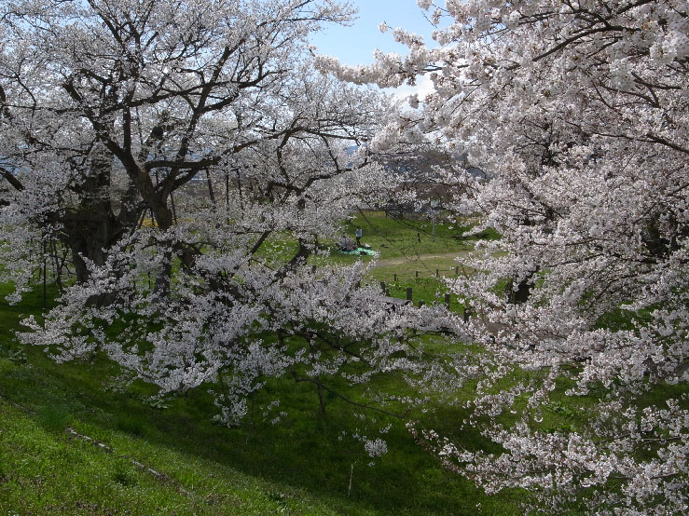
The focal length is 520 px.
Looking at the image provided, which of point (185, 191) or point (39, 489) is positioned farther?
point (185, 191)

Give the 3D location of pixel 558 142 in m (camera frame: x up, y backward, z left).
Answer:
(2.47, -11.10, -4.59)

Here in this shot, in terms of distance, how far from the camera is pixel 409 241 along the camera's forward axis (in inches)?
1307

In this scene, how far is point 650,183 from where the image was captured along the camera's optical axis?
568 centimetres

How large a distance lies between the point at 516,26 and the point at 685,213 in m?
2.29

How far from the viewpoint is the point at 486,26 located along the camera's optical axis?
13.1 ft

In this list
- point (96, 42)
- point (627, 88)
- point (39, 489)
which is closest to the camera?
point (627, 88)

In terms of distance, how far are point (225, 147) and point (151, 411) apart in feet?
16.0

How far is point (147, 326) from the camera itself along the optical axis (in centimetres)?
1274

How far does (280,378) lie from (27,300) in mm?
8964

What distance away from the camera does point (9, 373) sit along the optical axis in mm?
8520

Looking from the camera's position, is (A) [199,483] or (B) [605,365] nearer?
(B) [605,365]

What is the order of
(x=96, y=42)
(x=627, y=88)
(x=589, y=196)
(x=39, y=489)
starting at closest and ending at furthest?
(x=627, y=88), (x=39, y=489), (x=589, y=196), (x=96, y=42)

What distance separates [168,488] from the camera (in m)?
5.66

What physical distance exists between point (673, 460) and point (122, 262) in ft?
28.5

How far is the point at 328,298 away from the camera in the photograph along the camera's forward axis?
9.69 m

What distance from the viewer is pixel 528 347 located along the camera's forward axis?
7.03 m

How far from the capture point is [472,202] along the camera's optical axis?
1164 centimetres

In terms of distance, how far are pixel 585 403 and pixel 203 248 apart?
848 cm

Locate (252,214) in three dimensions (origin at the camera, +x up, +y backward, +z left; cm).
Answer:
(94, -1133, 199)

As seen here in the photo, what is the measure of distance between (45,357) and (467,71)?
9948 mm

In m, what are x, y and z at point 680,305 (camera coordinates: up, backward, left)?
(-0.51, -5.49, -3.55)

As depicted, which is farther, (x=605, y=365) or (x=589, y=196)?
(x=589, y=196)
